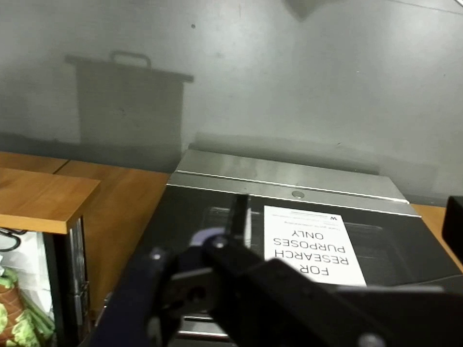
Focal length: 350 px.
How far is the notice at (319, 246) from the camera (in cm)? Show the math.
True size ≈ 21.8 cm
Opposite edges: (264, 240), (354, 251)
Size in pixels = sqrt((354 - 264)^2 + (251 - 240)^2) = 91 px
Distance from the camera = focal length * true size / size in pixels = 350 * 21.8 / 91 = 83.8 cm
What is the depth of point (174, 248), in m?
0.763
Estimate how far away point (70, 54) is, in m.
1.155
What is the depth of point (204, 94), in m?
1.233
